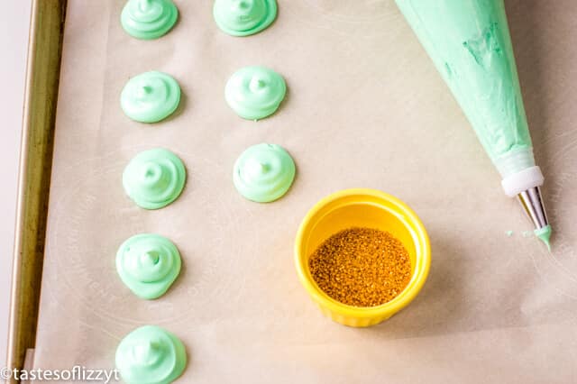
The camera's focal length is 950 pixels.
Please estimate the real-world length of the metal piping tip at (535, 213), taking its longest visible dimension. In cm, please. Approximately 3.3 cm
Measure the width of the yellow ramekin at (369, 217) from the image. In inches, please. Approximately 2.7 in
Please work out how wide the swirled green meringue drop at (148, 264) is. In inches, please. Approximately 1.3 in
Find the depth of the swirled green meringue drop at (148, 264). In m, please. Approximately 0.493 m
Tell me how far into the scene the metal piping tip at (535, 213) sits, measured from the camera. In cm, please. Approximately 49.5 cm
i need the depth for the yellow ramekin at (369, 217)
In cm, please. Approximately 49.2 cm
